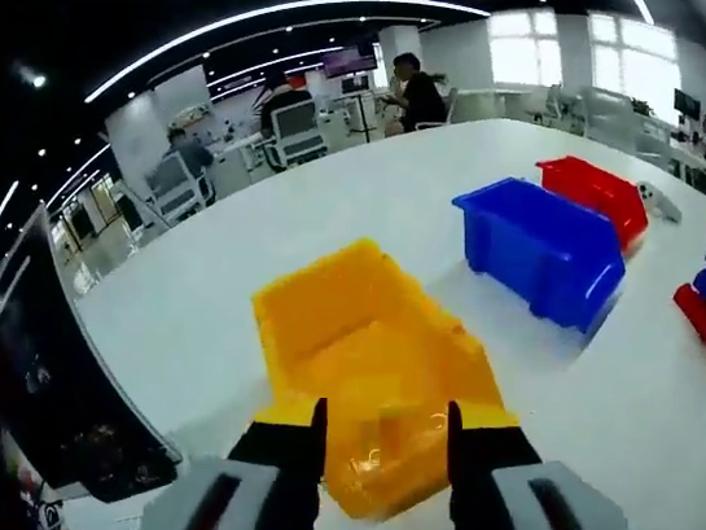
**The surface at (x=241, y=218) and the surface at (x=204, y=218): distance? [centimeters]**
roughly 20.9 cm

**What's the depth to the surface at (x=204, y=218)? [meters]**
roughly 0.712 m

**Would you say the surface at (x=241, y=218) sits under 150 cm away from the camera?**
yes

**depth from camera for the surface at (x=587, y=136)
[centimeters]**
roughly 112.8 cm

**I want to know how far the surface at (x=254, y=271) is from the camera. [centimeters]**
roughly 39.7 cm

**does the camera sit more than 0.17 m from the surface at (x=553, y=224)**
yes

